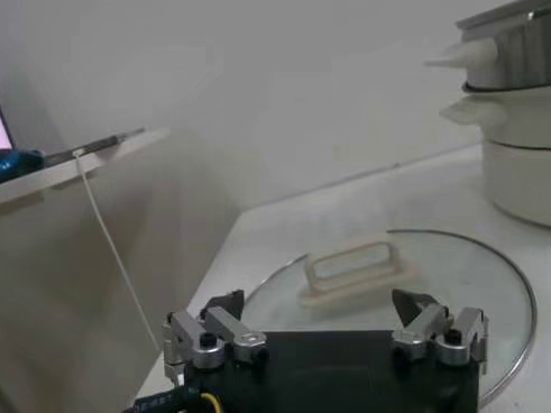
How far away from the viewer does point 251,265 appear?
20.24 inches

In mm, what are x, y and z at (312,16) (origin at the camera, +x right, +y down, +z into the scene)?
(65, -329, 643)

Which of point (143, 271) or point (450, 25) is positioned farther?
point (143, 271)

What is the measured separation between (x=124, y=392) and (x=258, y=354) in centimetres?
104.2

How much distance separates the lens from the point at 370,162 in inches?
28.05

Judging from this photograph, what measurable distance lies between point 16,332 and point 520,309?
3.785ft

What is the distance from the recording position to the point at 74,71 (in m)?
0.737

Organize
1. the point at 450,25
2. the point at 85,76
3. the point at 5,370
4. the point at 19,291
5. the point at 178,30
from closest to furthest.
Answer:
the point at 450,25
the point at 178,30
the point at 85,76
the point at 19,291
the point at 5,370

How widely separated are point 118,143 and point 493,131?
0.427 metres

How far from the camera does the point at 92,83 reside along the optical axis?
0.740 m

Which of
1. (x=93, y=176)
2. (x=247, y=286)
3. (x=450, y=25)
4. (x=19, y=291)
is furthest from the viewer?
(x=19, y=291)

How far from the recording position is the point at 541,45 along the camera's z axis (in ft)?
0.950

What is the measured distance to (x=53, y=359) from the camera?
1.007m

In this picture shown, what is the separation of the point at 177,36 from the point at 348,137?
14.32 inches

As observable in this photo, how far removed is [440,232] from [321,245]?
15.3cm

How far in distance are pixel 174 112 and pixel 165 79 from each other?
6.3 centimetres

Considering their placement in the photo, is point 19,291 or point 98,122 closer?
point 98,122

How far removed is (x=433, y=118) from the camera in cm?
66.8

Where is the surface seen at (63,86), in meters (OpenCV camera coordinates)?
(-0.416, -0.234, 0.751)

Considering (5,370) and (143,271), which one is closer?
(143,271)

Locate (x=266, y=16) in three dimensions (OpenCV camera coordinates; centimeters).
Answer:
(-1.5, -33.3, 65.4)

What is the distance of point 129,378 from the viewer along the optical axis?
0.994 m

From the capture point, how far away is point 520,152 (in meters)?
0.349
